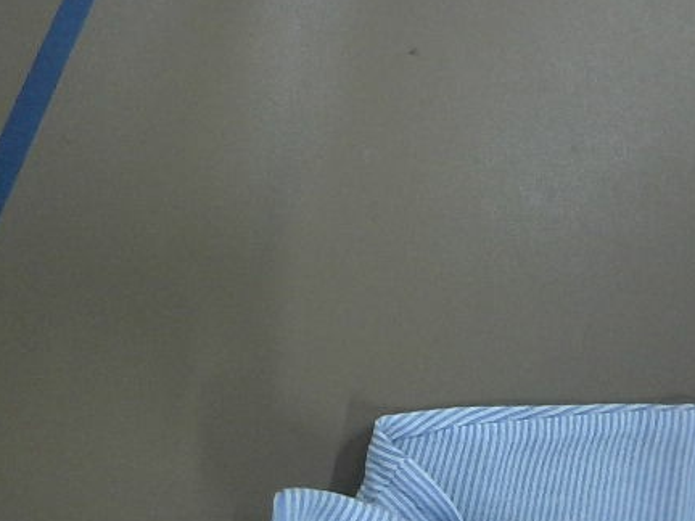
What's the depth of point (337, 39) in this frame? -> Maybe 10.8 in.
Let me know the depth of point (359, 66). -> Maybe 10.8 in.
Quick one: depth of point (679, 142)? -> 11.6 in, roughly.
